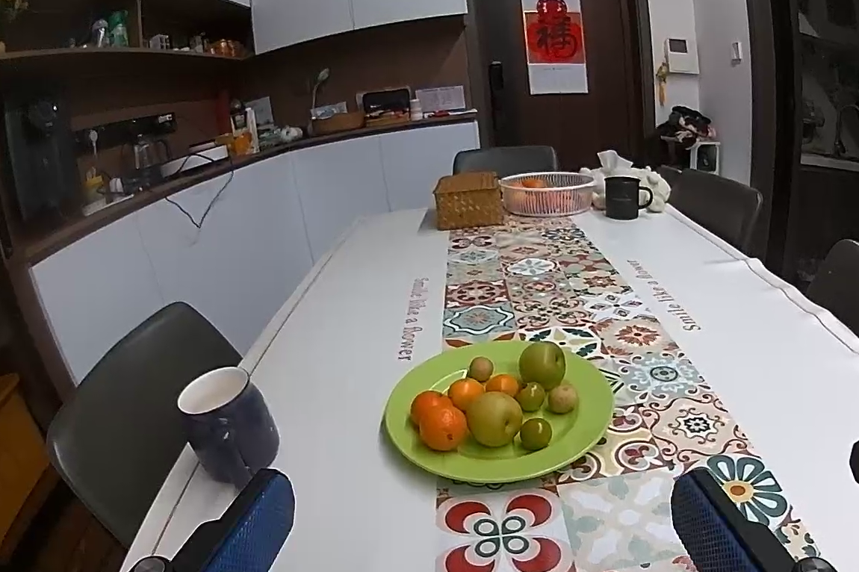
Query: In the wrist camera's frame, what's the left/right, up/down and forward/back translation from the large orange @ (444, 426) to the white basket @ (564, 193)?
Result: right: 23.8 cm, up: 44.5 cm, forward: 71.7 cm
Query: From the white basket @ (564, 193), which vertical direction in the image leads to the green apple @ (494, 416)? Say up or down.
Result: down
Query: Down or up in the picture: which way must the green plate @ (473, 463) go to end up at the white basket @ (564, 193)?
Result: up
